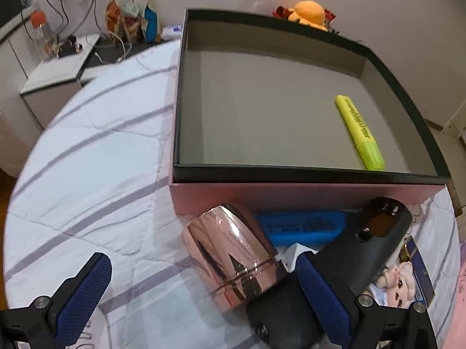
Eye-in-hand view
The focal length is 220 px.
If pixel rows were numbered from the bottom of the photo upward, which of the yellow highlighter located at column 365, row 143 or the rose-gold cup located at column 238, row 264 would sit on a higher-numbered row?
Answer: the yellow highlighter
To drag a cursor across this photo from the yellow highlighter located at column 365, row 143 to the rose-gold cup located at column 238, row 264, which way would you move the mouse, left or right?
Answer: left
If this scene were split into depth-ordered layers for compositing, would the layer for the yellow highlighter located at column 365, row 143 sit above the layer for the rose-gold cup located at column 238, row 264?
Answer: no
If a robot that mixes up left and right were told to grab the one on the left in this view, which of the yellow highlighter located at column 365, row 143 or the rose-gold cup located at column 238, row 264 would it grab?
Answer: the yellow highlighter
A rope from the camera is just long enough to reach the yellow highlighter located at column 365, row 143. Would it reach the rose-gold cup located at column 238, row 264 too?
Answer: yes
